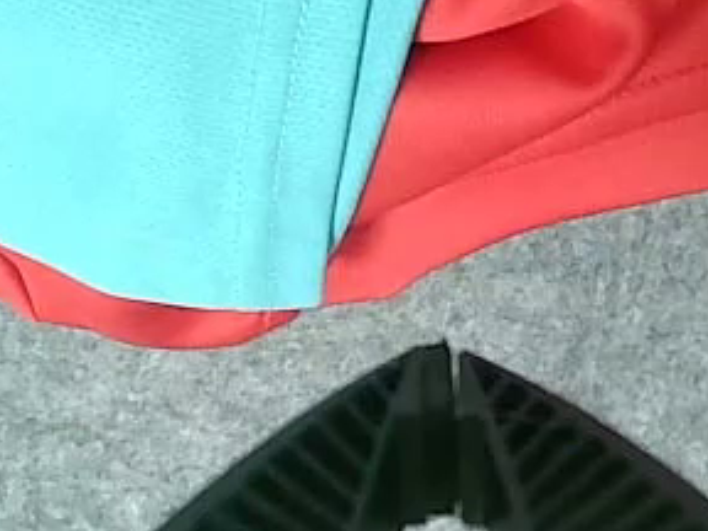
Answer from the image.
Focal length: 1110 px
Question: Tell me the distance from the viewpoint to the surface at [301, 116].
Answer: Along the camera's viewing axis, the surface at [301, 116] is 7.5 inches out.

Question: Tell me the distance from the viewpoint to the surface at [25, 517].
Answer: Along the camera's viewing axis, the surface at [25, 517] is 11.7 inches out.

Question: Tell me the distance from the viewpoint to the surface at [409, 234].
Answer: Along the camera's viewing axis, the surface at [409, 234] is 9.0 inches out.

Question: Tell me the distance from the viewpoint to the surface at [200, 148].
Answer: Along the camera's viewing axis, the surface at [200, 148] is 8.0 inches out.

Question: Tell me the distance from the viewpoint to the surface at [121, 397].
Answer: Along the camera's viewing axis, the surface at [121, 397] is 11.1 inches out.

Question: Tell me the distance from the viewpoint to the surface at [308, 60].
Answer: Along the camera's viewing axis, the surface at [308, 60] is 7.3 inches out.

